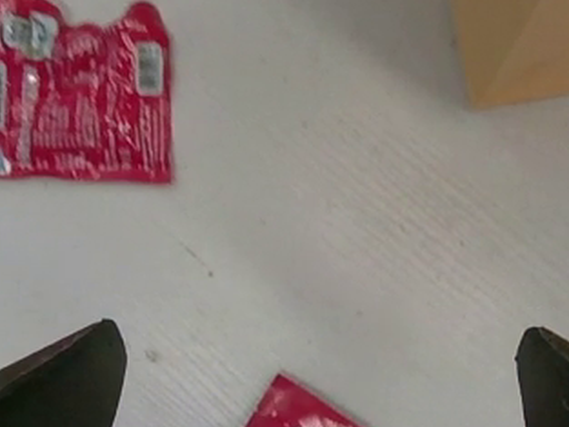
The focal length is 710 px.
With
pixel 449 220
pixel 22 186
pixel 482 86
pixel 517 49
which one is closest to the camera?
pixel 517 49

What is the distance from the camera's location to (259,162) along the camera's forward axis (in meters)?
0.34

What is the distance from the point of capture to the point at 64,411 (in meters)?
0.12

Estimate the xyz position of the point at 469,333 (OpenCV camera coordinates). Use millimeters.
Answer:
(87, 56, 325)

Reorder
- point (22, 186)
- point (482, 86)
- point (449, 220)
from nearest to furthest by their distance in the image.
point (482, 86)
point (449, 220)
point (22, 186)

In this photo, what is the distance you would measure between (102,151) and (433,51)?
16.2cm

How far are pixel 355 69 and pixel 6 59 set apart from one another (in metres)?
0.16

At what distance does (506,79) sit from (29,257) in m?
0.23

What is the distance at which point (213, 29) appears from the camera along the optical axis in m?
0.35

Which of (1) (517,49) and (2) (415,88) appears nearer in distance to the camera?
(1) (517,49)

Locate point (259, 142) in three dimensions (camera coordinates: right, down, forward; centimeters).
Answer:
(-1.1, -3.3, 34.3)

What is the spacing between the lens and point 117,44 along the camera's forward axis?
1.119ft

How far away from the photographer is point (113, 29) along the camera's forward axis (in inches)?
13.47

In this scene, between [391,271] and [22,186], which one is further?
[22,186]

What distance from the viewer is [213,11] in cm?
35.0

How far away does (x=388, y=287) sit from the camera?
0.33 m

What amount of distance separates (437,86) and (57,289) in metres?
0.20

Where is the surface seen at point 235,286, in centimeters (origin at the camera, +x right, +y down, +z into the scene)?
(-2.3, 3.5, 34.0)

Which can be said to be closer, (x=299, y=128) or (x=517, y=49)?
(x=517, y=49)

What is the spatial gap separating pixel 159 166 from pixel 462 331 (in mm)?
163

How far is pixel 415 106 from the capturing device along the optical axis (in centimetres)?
33.5

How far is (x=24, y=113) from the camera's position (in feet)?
1.15

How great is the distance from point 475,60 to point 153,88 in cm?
14.9
